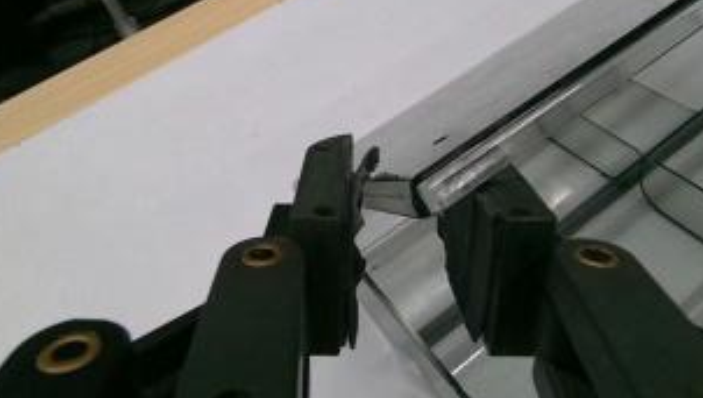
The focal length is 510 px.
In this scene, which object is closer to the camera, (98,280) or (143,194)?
(98,280)

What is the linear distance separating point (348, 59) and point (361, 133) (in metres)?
0.066

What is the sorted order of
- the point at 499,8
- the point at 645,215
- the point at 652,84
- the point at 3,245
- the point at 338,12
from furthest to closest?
the point at 338,12
the point at 499,8
the point at 3,245
the point at 652,84
the point at 645,215

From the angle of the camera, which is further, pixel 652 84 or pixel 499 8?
pixel 499 8

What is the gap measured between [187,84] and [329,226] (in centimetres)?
28.2

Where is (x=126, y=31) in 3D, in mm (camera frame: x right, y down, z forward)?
(-698, -522, 1561)

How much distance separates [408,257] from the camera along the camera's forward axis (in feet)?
0.720

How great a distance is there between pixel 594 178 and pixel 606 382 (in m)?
0.189

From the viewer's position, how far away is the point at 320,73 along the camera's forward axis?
0.309m

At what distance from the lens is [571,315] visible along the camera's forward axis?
0.064 meters

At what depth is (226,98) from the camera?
12.25 inches

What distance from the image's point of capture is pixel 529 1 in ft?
1.020

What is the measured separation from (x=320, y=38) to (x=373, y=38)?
0.121 feet

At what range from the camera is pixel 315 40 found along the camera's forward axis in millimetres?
330

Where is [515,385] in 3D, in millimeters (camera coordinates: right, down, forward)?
(58, 66, 180)

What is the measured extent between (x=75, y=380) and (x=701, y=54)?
0.839 ft

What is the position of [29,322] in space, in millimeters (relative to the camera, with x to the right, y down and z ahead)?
(-149, 57, 240)

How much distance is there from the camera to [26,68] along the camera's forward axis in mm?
1630

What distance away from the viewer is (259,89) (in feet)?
1.021

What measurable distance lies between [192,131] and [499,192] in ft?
0.816

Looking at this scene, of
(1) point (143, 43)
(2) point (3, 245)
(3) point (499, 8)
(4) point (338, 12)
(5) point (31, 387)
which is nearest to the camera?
(5) point (31, 387)

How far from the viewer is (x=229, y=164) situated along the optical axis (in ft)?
0.911

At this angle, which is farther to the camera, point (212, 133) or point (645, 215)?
point (212, 133)
